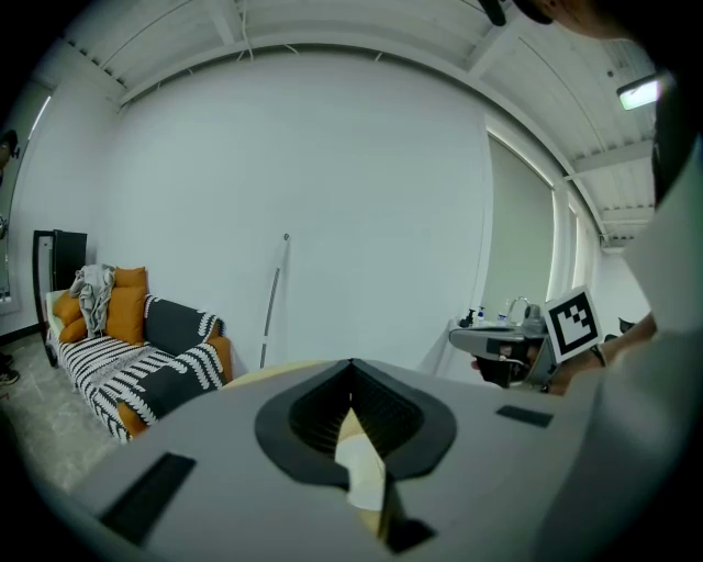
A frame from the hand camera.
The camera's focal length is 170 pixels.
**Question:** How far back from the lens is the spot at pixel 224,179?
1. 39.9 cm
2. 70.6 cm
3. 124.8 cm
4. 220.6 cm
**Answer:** 2. 70.6 cm

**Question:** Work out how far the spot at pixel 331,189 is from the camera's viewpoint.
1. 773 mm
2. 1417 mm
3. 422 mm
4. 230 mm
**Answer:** 1. 773 mm

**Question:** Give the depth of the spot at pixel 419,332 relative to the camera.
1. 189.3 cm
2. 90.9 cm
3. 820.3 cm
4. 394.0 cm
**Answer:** 2. 90.9 cm

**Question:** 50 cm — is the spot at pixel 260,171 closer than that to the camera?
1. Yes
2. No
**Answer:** 2. No

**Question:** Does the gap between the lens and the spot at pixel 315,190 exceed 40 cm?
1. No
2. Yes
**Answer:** 2. Yes

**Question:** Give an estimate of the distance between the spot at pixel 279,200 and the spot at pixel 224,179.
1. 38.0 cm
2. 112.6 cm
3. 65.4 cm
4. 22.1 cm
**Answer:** 1. 38.0 cm

